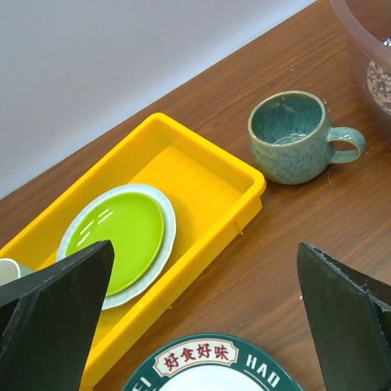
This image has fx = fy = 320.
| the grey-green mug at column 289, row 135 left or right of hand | right |
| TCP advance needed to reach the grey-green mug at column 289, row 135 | 11 inches |
